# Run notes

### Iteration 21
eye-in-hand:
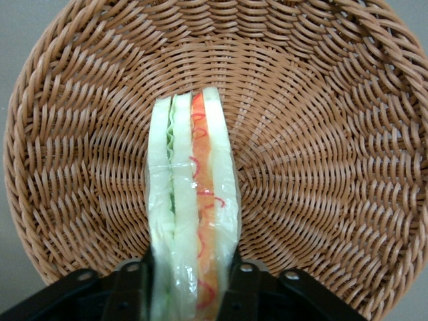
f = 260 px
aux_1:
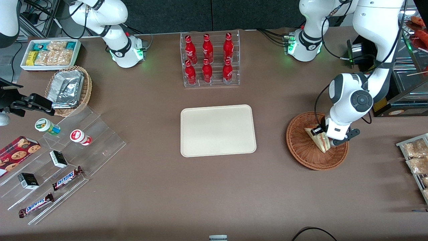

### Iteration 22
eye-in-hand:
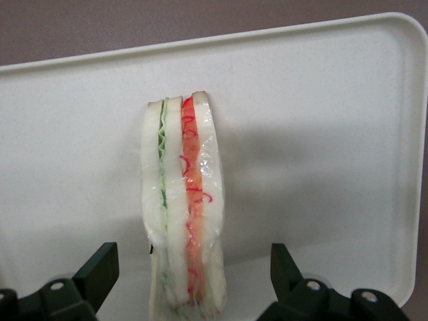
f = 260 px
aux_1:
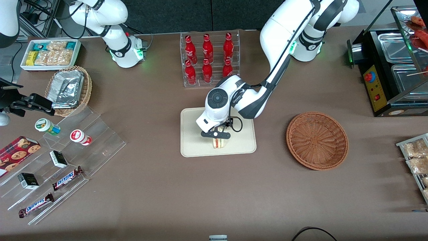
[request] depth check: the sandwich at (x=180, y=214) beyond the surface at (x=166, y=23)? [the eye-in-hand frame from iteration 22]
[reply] no
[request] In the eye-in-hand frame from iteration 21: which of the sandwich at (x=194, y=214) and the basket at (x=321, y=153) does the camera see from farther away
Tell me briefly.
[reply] Probably the basket.
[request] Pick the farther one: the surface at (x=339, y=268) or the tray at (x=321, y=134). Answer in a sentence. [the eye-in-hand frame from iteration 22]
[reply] The surface at (x=339, y=268) sits farther back.
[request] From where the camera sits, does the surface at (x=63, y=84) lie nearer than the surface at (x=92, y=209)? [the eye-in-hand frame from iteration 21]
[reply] yes
